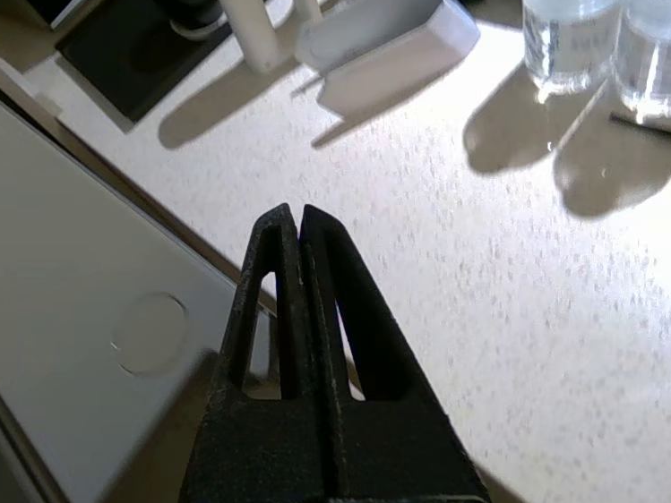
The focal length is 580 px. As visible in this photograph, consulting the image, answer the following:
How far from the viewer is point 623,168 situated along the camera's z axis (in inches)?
18.19

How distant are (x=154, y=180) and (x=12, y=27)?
433 millimetres

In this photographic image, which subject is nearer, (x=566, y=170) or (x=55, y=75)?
(x=566, y=170)

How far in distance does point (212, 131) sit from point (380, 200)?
0.692 ft

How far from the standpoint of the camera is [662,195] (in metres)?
0.446

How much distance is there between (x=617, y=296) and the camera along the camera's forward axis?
42.4cm

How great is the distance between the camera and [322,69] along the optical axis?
59.8 centimetres

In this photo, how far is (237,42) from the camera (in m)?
0.602

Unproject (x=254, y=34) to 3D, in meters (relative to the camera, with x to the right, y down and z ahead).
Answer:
(-0.083, -0.224, 0.589)

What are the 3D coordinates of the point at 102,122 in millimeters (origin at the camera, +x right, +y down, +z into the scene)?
(-282, -157, 670)

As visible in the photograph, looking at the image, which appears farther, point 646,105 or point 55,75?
point 55,75

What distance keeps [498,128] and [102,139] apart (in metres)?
0.434

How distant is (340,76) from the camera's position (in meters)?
0.532

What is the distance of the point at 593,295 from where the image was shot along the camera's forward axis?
0.427m

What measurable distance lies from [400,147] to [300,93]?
5.29 inches

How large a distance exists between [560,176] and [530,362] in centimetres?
14.9

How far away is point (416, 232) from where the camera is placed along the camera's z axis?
0.481 metres

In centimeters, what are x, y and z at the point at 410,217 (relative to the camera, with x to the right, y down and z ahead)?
(5.9, -2.8, 48.8)

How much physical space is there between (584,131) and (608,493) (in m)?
0.264

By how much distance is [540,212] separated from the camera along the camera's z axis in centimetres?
46.3
